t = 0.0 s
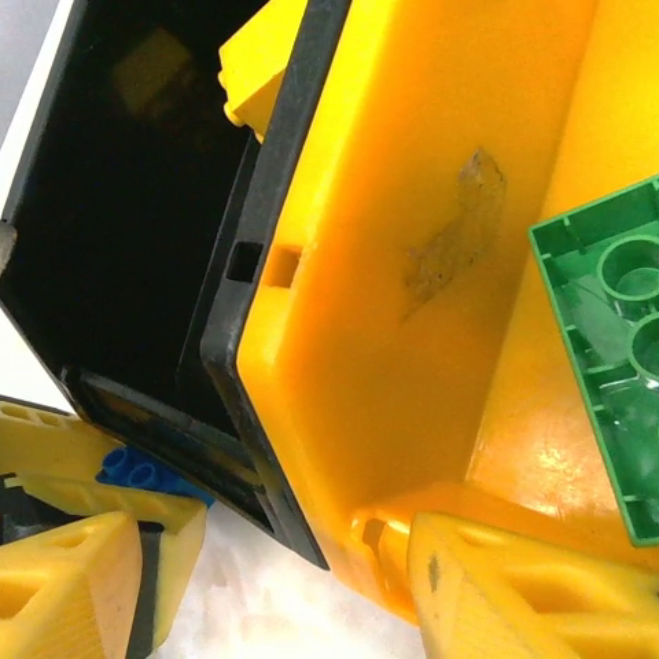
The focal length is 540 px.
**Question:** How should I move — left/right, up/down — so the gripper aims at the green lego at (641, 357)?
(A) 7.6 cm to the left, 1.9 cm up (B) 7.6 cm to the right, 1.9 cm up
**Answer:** B

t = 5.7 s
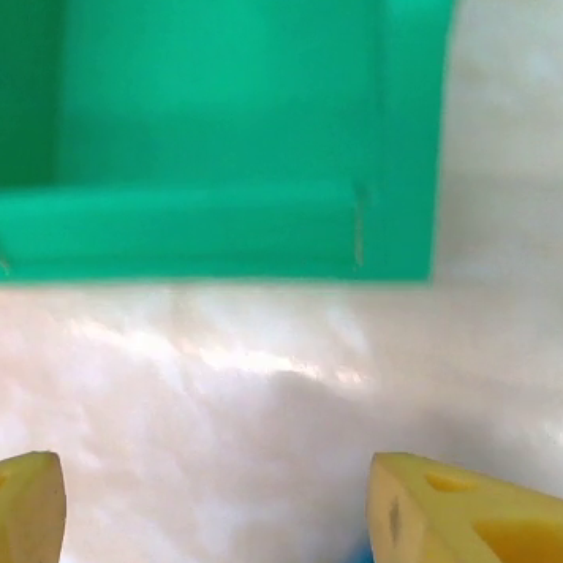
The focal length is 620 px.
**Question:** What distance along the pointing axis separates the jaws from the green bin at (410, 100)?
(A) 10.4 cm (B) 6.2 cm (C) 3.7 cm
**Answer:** C

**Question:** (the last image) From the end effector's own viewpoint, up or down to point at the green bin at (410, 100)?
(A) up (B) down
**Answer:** A

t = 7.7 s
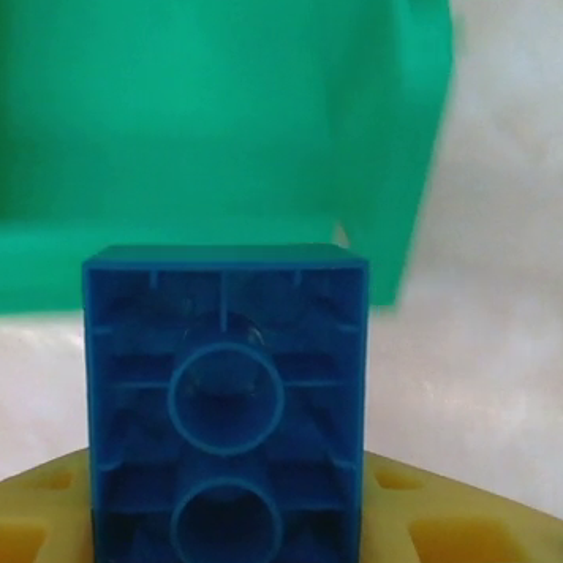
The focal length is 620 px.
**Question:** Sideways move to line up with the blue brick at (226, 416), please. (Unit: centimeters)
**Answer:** 0.1 cm to the right

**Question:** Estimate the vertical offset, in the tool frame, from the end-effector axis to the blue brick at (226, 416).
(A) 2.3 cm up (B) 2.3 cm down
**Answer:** A

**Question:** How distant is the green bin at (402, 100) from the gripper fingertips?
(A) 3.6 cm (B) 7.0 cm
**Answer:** B

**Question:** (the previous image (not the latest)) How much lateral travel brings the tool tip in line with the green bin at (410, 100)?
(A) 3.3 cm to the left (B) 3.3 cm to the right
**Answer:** B

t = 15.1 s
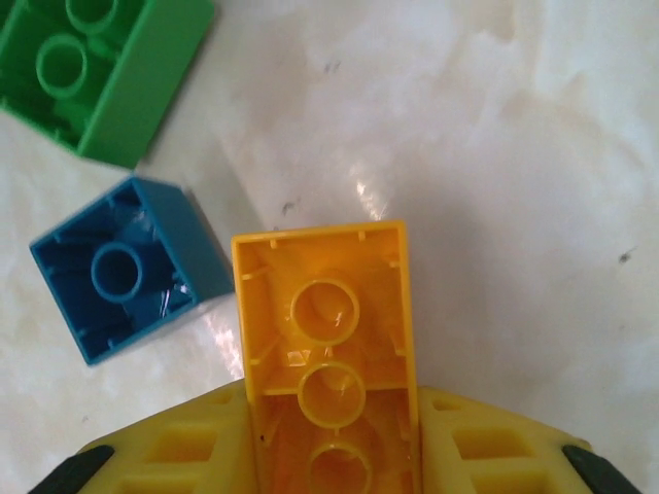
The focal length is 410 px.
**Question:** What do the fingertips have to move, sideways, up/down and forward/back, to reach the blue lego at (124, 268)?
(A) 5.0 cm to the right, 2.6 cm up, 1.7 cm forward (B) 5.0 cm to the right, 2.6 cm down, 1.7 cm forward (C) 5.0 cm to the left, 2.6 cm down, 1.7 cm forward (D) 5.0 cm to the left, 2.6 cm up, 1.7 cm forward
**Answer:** D

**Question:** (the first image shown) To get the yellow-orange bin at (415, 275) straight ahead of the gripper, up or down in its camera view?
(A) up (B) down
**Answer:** A

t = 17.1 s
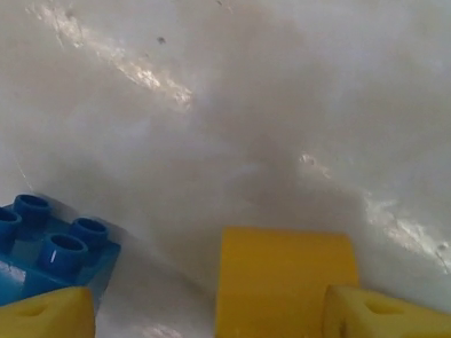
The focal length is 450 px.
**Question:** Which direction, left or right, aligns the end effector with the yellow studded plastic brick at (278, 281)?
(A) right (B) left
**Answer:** A

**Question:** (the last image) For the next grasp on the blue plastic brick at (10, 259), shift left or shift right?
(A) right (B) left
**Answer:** B

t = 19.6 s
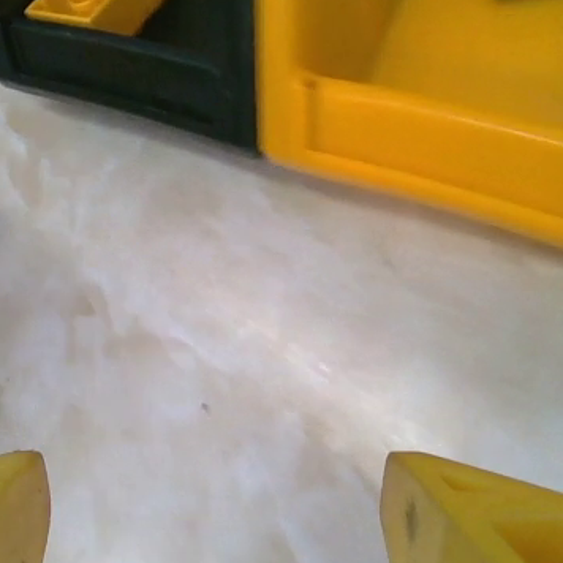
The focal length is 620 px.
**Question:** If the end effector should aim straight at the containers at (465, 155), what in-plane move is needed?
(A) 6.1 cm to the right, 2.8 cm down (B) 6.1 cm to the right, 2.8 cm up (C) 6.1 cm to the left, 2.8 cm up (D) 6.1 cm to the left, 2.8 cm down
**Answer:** B

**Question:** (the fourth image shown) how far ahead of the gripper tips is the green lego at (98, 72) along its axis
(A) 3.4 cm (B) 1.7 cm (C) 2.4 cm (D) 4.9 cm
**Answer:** A

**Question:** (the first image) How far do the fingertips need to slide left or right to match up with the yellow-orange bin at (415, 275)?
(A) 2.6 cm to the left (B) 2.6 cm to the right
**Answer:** B

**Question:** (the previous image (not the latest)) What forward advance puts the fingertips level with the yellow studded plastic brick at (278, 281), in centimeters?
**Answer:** 0.8 cm

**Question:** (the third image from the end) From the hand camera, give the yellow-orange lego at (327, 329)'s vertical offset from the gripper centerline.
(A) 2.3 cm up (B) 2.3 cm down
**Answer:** A

